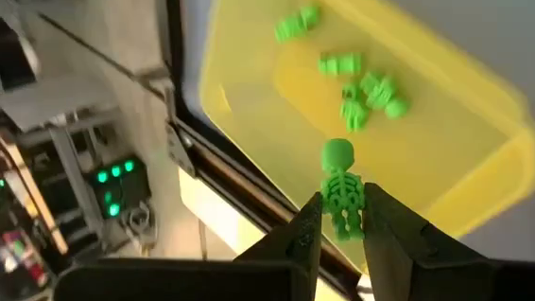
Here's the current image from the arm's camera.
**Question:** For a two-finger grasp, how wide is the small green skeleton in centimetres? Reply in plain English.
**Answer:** Approximately 1.3 cm.

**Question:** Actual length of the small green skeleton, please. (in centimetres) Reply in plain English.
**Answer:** Probably 3.3 cm.

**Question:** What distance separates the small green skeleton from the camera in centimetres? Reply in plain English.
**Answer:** It's roughly 9.6 cm from the lens.

